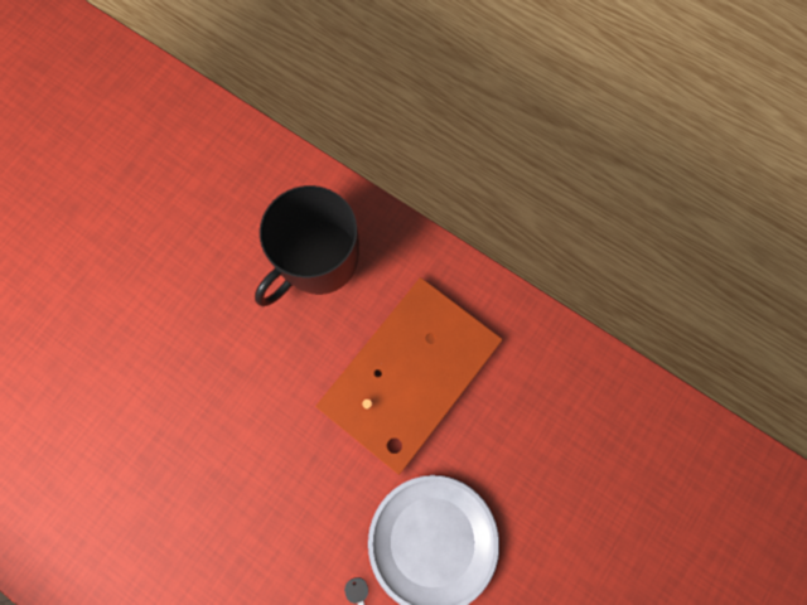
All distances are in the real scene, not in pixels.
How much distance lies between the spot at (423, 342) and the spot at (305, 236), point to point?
Around 181 mm
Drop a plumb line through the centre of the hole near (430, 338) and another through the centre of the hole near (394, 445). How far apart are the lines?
Around 120 mm
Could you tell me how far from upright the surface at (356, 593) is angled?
Around 90 deg
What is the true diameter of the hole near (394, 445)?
Around 16 mm
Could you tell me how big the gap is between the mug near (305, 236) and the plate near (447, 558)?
Around 217 mm
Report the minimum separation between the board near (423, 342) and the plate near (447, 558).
Around 9 mm
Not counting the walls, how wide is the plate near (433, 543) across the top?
Around 122 mm
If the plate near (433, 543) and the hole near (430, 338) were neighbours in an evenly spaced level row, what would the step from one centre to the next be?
Around 209 mm
